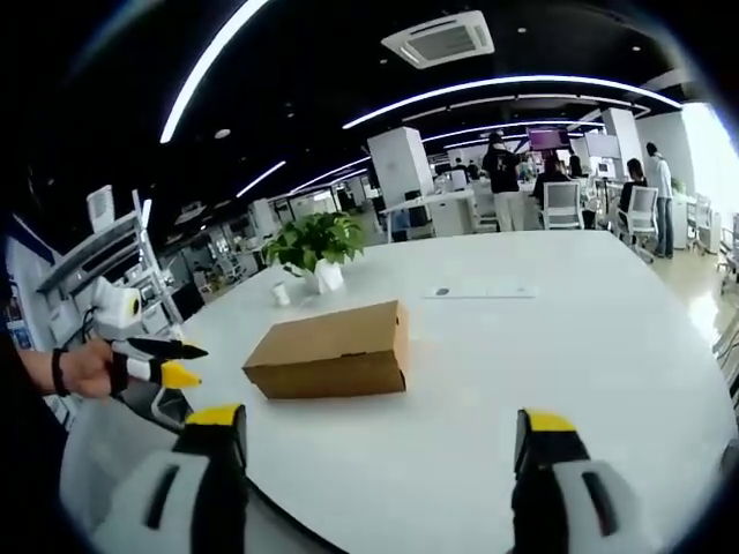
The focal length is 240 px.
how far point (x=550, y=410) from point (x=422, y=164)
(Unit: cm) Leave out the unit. 617.4
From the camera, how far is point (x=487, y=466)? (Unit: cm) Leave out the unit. 21.3
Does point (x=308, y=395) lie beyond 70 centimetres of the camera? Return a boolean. False
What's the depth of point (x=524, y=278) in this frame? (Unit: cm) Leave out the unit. 57.3
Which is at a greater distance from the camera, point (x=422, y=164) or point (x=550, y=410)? point (x=422, y=164)
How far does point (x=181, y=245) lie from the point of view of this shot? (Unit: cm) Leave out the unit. 459.9
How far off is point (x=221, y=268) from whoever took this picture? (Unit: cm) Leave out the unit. 489.2
